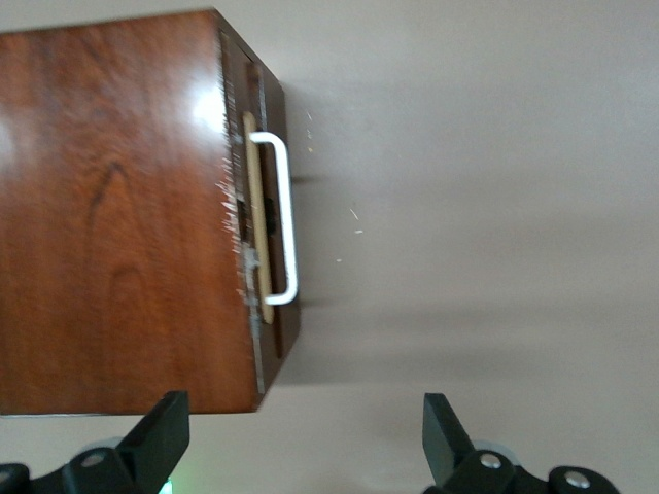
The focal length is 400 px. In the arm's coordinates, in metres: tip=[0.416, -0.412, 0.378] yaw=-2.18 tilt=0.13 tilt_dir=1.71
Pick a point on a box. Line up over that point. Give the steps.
Box: pixel (113, 206)
Where the gripper would land: (352, 247)
Gap right in the image ~ -0.196 m
Gap up in the image ~ 0.071 m
Image right, in the arm's axes = (cos(yaw), sin(yaw)) = (cos(-2.18), sin(-2.18)) = (-0.572, -0.820)
Image up, in the arm's axes = (-sin(yaw), cos(yaw)) = (0.820, -0.572)
Move = gap right * image right + gap up * image up = -0.196 * (-0.572, -0.820) + 0.071 * (0.820, -0.572) = (0.170, 0.120) m
Goal = tip + move = (0.416, -0.412) + (0.170, 0.120) = (0.586, -0.292) m
Distance to move = sqrt(0.170**2 + 0.120**2) = 0.208 m
Already lined up (within 0.02 m)? 0.208 >= 0.02, so no
